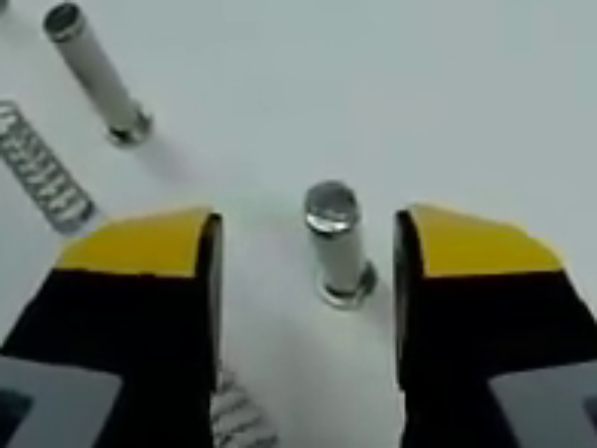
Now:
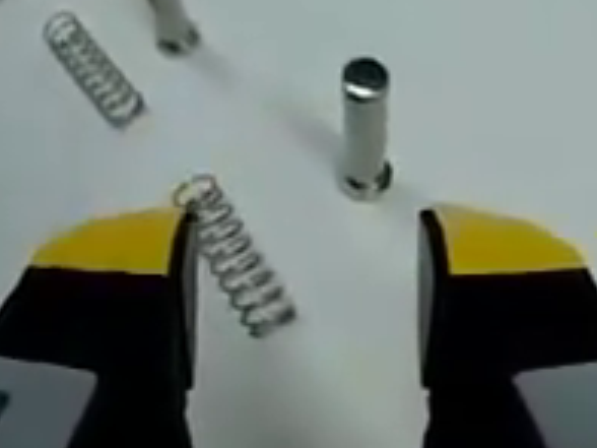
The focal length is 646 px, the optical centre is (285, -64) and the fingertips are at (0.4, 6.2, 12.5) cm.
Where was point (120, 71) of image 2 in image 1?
[65, 169]
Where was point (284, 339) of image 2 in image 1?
out of view
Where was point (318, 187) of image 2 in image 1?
[294, 293]
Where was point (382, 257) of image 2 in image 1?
[372, 368]
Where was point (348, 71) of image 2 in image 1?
[313, 202]
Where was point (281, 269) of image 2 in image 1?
[259, 398]
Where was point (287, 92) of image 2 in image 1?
[252, 184]
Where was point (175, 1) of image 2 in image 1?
[115, 89]
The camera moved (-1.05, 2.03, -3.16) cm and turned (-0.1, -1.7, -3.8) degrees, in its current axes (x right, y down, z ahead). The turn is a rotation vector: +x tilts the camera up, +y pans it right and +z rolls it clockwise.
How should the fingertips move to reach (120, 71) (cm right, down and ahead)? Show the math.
Match in image 1: (65, 169)
Lens distortion: too large to triangulate
Estimated depth: about 22.1 cm
Right of the camera: about -5.9 cm
Down from the camera: about 4.8 cm
From the fingertips = (right, down, depth) - fingertips = (-5.9, 4.8, 22.1) - (0.4, 6.2, 12.5) = (-6.3, -1.4, 9.6) cm
If I closed now, would that point be between the fingertips? no
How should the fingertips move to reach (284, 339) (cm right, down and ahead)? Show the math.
Match in image 1: out of view, so can't triangulate
Estimated depth: about 15.1 cm
Right of the camera: about 0.0 cm
Down from the camera: about 11.0 cm
From the fingertips = (right, down, depth) - fingertips = (0.0, 11.0, 15.1) - (0.4, 6.2, 12.5) = (-0.4, 4.8, 2.6) cm
If I closed now, would that point be between the fingertips? no
